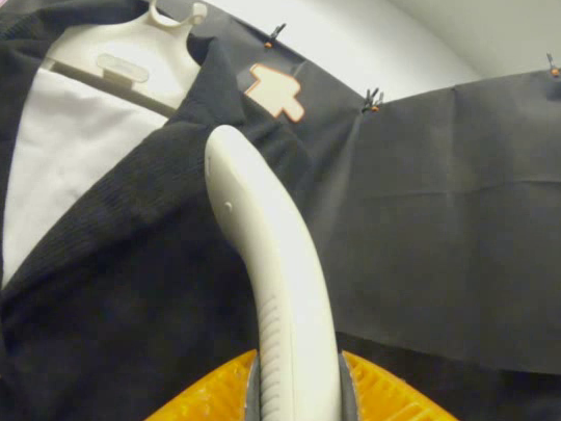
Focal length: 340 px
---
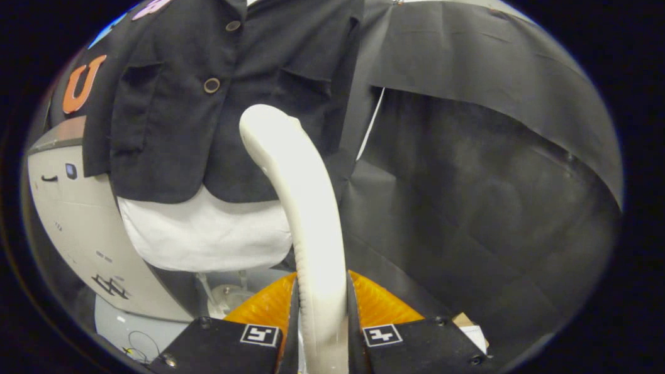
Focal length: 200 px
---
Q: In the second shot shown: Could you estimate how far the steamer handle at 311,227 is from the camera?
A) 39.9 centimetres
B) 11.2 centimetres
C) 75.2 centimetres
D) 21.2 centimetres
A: B
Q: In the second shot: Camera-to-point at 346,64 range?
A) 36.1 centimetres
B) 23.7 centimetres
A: A
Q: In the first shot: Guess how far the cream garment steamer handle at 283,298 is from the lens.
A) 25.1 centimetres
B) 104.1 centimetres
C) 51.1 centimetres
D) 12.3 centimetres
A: D
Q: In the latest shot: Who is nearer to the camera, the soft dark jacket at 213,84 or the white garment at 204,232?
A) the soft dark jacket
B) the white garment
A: A
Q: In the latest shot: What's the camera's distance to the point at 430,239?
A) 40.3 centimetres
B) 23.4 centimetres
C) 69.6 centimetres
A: C
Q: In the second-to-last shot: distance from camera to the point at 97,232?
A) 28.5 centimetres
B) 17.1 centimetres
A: B
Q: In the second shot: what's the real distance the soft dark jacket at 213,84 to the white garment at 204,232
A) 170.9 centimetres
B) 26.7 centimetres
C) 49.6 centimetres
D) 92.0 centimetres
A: B
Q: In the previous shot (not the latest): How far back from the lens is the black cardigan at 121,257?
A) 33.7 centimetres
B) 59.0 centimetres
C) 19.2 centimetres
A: C
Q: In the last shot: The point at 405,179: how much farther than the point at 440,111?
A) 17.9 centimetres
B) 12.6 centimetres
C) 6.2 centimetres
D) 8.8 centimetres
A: A
